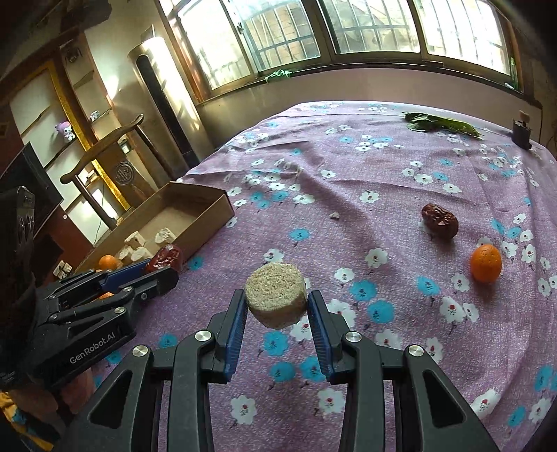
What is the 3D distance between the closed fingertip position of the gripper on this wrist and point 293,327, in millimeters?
47

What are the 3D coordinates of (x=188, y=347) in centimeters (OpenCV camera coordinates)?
(-3.2, 4.0, 6.8)

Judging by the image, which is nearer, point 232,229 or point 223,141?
point 232,229

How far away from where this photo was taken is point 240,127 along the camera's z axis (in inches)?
67.40

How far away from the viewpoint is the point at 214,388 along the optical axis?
13.8 centimetres

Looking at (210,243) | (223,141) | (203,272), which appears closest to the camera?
(203,272)

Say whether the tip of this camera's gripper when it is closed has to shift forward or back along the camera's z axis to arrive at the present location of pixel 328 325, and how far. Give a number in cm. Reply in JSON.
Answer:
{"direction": "back", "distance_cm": 4.7}

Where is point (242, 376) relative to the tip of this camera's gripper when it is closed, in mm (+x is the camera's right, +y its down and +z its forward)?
(-27, 71, 12)

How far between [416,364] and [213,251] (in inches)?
9.42

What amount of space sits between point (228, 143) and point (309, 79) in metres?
1.007

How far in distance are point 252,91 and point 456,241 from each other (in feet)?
5.606

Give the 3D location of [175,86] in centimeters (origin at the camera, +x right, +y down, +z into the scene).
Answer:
(-87.5, -135.2, 135.9)

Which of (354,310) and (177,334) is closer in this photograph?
(354,310)

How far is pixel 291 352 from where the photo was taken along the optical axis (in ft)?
0.476

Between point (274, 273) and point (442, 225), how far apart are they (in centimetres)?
16.2

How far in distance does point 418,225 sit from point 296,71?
1.454 m

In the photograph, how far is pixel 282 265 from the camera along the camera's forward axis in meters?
0.117

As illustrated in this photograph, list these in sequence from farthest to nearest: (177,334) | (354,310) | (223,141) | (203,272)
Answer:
(223,141) > (203,272) > (177,334) > (354,310)

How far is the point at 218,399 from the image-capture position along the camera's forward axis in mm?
130

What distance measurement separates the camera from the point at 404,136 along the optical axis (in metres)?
0.319

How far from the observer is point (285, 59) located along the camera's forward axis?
121.2 cm

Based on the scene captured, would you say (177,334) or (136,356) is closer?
(136,356)

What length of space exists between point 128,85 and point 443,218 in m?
2.364

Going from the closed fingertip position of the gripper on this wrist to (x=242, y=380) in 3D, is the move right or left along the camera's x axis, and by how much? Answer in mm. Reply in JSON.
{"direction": "left", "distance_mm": 27}

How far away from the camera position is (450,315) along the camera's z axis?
11.2 cm

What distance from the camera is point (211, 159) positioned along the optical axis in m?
0.476

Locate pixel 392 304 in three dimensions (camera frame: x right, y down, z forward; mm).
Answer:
(86, 47, 135)
